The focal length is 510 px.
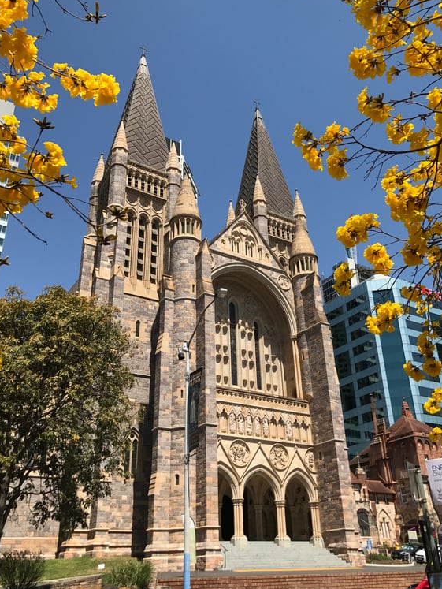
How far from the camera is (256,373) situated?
33906 millimetres

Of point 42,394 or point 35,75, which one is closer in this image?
point 35,75

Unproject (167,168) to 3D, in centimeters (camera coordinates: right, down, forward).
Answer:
(-410, -965, 3930)

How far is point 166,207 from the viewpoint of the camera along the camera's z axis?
3748cm

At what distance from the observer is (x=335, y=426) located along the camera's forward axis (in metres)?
30.1

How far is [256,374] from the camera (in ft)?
111

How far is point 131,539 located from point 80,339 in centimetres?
1445

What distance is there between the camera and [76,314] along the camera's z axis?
15883mm

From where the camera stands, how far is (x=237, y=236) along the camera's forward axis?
117 feet

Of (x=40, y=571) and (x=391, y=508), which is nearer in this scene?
(x=40, y=571)

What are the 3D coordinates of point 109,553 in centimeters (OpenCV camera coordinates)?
(-514, 1201, 2397)

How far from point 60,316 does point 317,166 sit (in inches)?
485

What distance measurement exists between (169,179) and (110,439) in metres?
26.1

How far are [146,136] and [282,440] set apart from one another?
26.2 m

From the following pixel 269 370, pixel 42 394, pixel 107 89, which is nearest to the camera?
pixel 107 89

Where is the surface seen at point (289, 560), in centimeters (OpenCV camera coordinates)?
(339, 1310, 2535)

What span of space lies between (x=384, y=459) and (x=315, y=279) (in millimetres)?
25121

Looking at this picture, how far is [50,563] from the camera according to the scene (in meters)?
21.2

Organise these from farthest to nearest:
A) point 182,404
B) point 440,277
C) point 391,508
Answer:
point 391,508 → point 182,404 → point 440,277

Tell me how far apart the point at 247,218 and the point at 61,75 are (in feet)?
108

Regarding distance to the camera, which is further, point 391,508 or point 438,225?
point 391,508

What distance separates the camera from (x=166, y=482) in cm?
2466

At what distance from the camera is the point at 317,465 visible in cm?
3018
